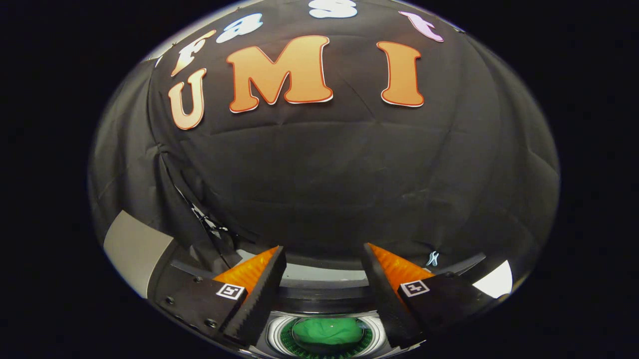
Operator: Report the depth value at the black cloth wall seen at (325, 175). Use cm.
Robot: 63.2 centimeters
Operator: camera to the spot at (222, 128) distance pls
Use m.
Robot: 0.540 meters
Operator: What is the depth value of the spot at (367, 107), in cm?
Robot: 47.1 centimeters
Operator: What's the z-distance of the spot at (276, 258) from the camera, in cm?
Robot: 12.5 centimeters
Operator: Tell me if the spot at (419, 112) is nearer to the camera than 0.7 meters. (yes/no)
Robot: yes
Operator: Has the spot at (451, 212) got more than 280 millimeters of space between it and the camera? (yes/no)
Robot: yes
